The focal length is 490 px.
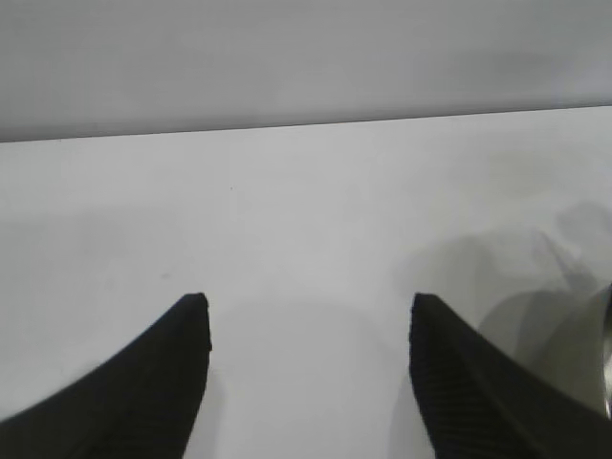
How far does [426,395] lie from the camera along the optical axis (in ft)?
0.361

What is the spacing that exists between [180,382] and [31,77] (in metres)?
0.268

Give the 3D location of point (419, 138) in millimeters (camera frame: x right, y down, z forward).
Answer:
(97, -72, 447)

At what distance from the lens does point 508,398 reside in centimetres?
7.6

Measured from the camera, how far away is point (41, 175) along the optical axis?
10.88 inches

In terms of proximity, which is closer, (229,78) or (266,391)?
(266,391)

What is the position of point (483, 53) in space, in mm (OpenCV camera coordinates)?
(149, -144, 431)

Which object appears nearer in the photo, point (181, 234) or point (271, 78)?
point (181, 234)

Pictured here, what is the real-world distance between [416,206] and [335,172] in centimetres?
7.1

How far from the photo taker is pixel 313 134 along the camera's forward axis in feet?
1.305

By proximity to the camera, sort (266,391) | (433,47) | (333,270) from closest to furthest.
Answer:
1. (266,391)
2. (333,270)
3. (433,47)

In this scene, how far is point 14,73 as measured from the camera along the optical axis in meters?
0.288

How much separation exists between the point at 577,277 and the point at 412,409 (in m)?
0.208

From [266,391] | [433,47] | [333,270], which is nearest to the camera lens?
[266,391]

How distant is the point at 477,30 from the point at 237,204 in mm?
248

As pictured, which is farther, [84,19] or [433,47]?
[433,47]

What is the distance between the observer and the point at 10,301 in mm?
235

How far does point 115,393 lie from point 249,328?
20.7 centimetres

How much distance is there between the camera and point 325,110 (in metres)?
0.421

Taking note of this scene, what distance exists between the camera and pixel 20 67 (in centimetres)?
28.6

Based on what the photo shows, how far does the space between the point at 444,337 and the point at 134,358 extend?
2.30 inches

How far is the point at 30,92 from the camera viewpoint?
30.1cm

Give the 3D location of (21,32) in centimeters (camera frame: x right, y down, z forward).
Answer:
(-15.9, -10.1, 26.8)
